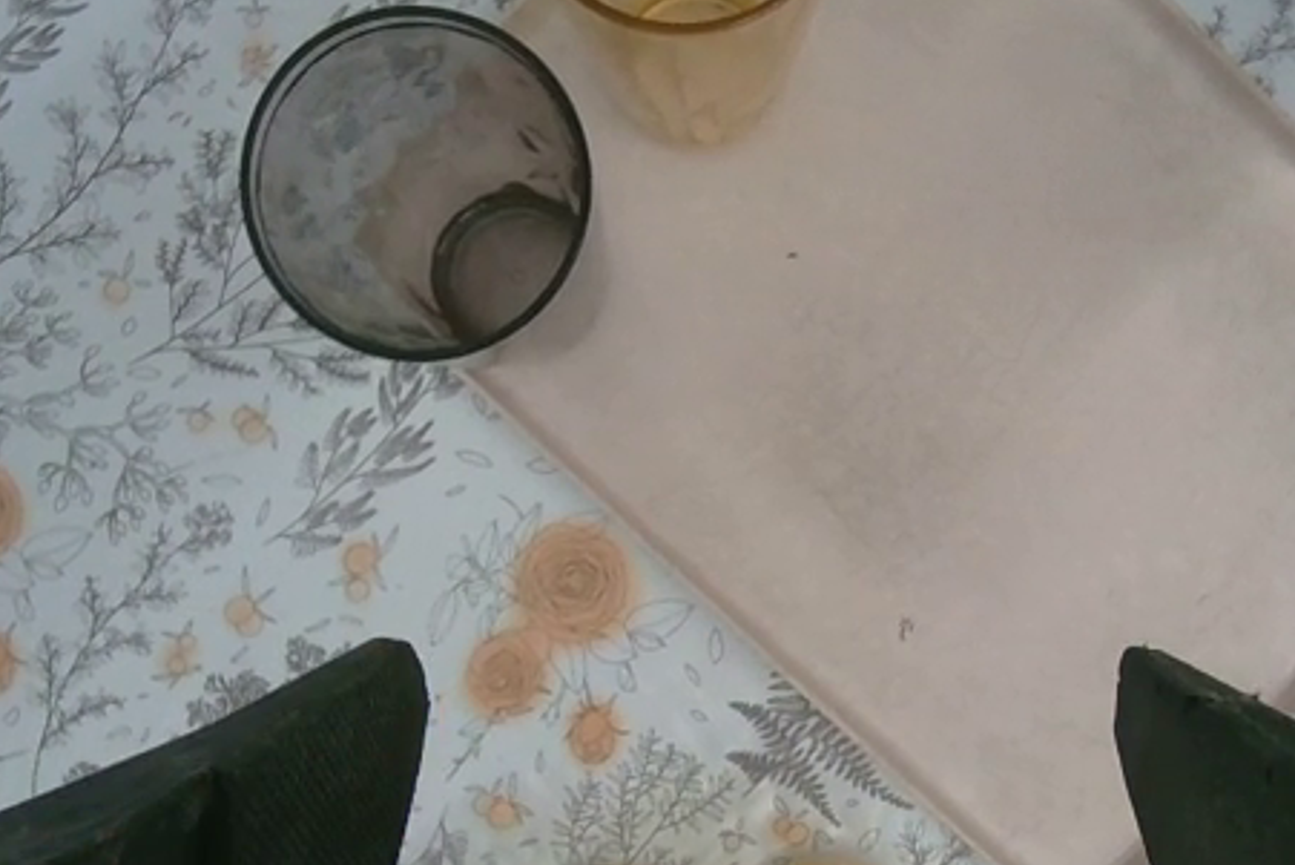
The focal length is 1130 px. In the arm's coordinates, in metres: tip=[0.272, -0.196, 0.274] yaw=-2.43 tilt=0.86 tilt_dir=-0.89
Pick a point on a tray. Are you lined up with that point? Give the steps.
Tray: at (1006, 372)
Spot straight below the gripper: (753, 570)
Error right in the picture: about 0.093 m
Error up in the picture: about 0.072 m
Picture right, in the arm's axes = (cos(yaw), sin(yaw)) = (cos(-2.43), sin(-2.43)) = (-0.757, -0.653)
Picture up, in the arm's axes = (-sin(yaw), cos(yaw)) = (0.653, -0.757)
Move = error right * picture right + error up * picture up = 0.093 * (-0.757, -0.653) + 0.072 * (0.653, -0.757) = (-0.023, -0.115) m
New position = tip + move = (0.272, -0.196) + (-0.023, -0.115) = (0.249, -0.311) m
Length of the move = sqrt((-0.023)^2 + (-0.115)^2) = 0.117 m
Lined up (within 0.02 m)? 0.117 >= 0.02, so no
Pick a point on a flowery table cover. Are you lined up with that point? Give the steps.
Flowery table cover: at (139, 495)
Spot straight below the gripper: (753, 570)
Error right in the picture: about -0.223 m
Error up in the picture: about 0.027 m
Picture right, in the arm's axes = (cos(yaw), sin(yaw)) = (cos(-2.43), sin(-2.43)) = (-0.757, -0.653)
Picture up, in the arm's axes = (-sin(yaw), cos(yaw)) = (0.653, -0.757)
Move = error right * picture right + error up * picture up = -0.223 * (-0.757, -0.653) + 0.027 * (0.653, -0.757) = (0.186, 0.125) m
New position = tip + move = (0.272, -0.196) + (0.186, 0.125) = (0.458, -0.071) m
Length of the move = sqrt(0.186^2 + 0.125^2) = 0.224 m
Lined up (within 0.02 m)? 0.224 >= 0.02, so no
